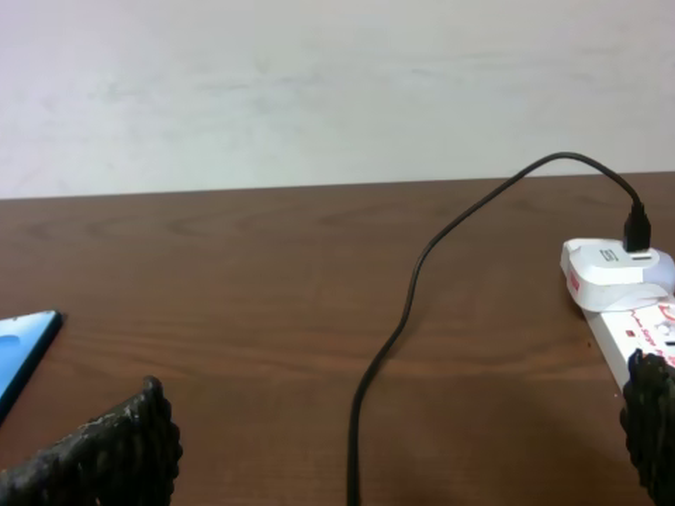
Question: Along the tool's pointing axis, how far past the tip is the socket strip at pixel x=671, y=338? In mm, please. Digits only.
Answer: 177

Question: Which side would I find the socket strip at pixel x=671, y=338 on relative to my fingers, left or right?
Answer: right

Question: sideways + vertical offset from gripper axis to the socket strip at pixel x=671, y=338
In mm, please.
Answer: right by 187 and down by 105

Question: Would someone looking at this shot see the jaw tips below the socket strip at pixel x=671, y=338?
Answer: yes

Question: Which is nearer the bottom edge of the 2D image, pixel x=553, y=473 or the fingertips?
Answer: pixel x=553, y=473

